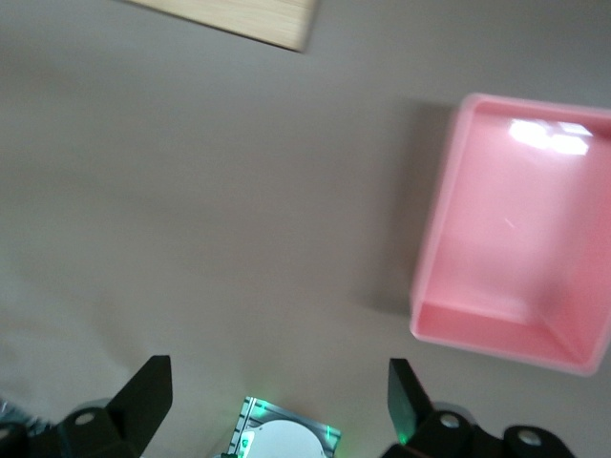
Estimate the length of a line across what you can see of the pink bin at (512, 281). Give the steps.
Real span ≈ 32.3 cm
Opposite edges: (501, 356), (556, 104)
Apparent span = √((556 − 501)² + (356 − 104)²) = 258 px
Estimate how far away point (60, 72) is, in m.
0.589
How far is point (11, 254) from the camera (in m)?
0.699
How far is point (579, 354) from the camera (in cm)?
49.8
